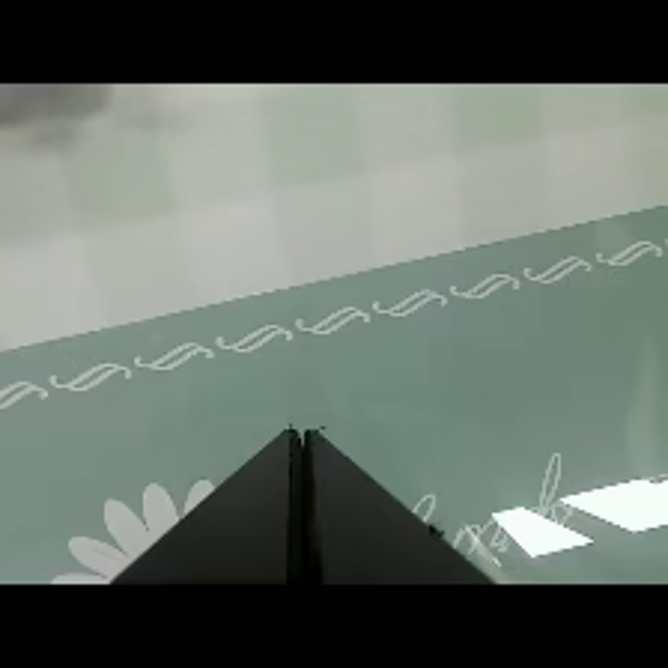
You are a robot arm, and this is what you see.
How far into the scene is the surface at (126, 424), counting from the camera in cm? Leave out the unit.
30.8

What distance separates the surface at (496, 556) from the camera in cm? Leave out the unit.
35.2

Could you estimate how far the surface at (472, 210) is from the camera in cm? Leave out the unit.
31.3

How far does the camera sit from the surface at (565, 177) in cm? Leave out the unit.
31.6

Find the distance between the surface at (565, 177) and the surface at (126, 424). Measure in cm. Leave out the unit.
22.0

At what distance from the camera does the surface at (123, 204) appear in cm? Leave out the unit.
28.9

Is the surface at (129, 237) nearer than 60 cm to the camera or not?
Yes

Is the surface at (627, 183) less than 20 cm out from the lens?
No

